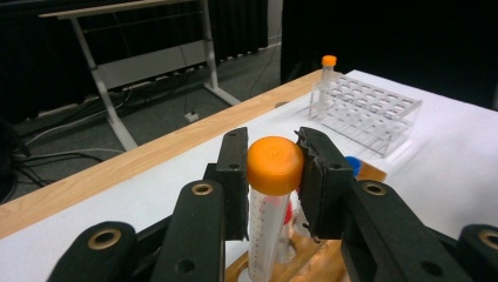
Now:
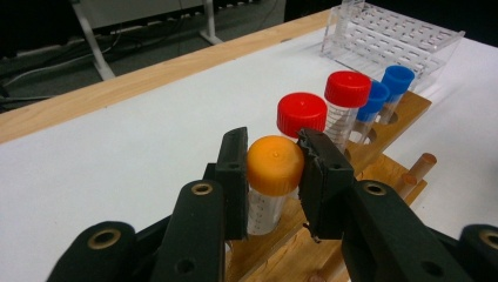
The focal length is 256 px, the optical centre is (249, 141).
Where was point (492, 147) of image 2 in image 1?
[456, 198]
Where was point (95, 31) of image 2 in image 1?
[109, 90]
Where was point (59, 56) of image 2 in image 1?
[75, 114]
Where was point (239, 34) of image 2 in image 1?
[240, 84]
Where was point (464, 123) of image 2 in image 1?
[433, 177]
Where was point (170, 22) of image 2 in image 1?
[176, 77]
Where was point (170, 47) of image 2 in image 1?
[177, 99]
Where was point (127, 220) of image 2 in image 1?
hidden
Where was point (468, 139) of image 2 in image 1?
[436, 191]
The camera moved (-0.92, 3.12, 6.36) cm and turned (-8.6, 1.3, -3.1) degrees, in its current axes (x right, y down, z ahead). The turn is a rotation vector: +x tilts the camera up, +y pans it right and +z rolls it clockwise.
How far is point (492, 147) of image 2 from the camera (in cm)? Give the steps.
Match in image 1: (456, 198)
Lens distortion: small
Corrected for the turn = (456, 198) rotated by (8.6, -1.3, 3.1) degrees = (440, 168)
Parallax in x = 440 - 492 = -52 px
Pixels from centre = 440 - 249 = 191 px
Depth = (focal length × move right - pixels from centre × move ahead) / parallax = (256 × (-0.92) - 191 × 6.36) / (-52) = (-235.52 - 1214.76) / (-52) = -1450.28 / (-52) = 27.9 cm
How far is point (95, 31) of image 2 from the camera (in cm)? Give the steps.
Match in image 1: (109, 90)
Lens distortion: small
Corrected for the turn = (109, 90) rotated by (8.6, -1.3, 3.1) degrees = (99, 39)
Parallax in y = 39 - 31 = 8 px, too small to triangulate
Depth by eye ≈ 176.9 cm
